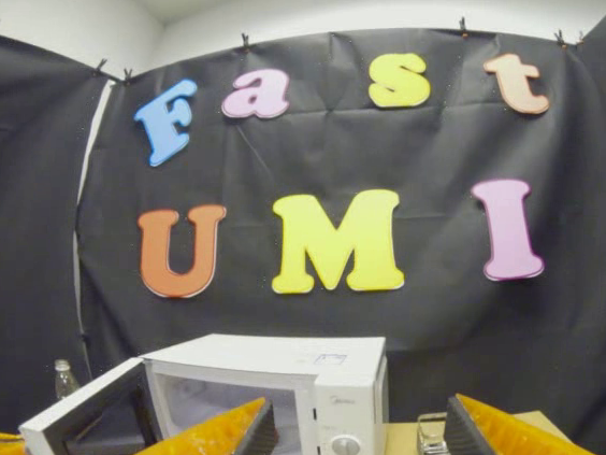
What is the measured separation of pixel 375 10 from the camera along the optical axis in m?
1.159

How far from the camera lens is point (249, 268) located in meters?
0.953

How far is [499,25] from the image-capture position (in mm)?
962

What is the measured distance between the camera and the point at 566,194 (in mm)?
760

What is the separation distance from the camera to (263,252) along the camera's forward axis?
37.90 inches

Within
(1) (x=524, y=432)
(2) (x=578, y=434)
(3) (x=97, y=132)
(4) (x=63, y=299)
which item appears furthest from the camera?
(3) (x=97, y=132)

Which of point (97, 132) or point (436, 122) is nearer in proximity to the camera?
point (436, 122)

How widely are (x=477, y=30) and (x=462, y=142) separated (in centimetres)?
60.2

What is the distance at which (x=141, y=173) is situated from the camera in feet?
3.460

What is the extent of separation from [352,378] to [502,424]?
1.184 ft

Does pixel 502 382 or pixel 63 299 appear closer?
pixel 502 382

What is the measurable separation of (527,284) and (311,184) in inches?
26.40

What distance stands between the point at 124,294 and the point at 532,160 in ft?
4.207

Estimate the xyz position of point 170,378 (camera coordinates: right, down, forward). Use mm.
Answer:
(-259, 307, 557)

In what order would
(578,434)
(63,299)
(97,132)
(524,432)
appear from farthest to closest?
(97,132)
(63,299)
(578,434)
(524,432)

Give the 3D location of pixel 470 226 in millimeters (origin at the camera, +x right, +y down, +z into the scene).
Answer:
(432, -12, 824)

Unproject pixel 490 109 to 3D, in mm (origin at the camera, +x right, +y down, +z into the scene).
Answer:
(545, -427, 879)

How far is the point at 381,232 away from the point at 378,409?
55.0 centimetres

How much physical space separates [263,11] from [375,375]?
1696 mm

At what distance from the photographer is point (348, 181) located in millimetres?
955

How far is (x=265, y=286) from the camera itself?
3.061ft

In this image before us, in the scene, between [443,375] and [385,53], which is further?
[385,53]

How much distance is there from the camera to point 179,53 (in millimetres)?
1369
